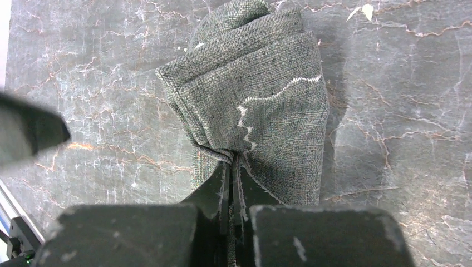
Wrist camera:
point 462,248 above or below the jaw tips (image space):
below
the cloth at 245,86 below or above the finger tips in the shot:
above
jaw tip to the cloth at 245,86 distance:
2.2 inches
